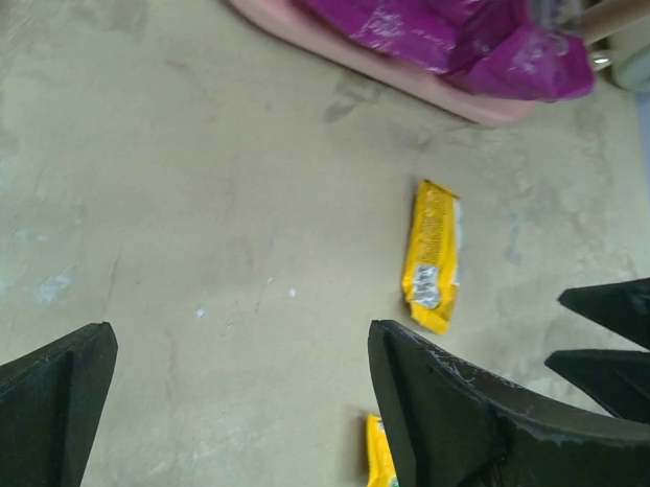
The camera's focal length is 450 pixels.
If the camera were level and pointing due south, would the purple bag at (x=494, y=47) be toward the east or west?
west
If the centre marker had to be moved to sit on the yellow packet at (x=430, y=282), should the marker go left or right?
right
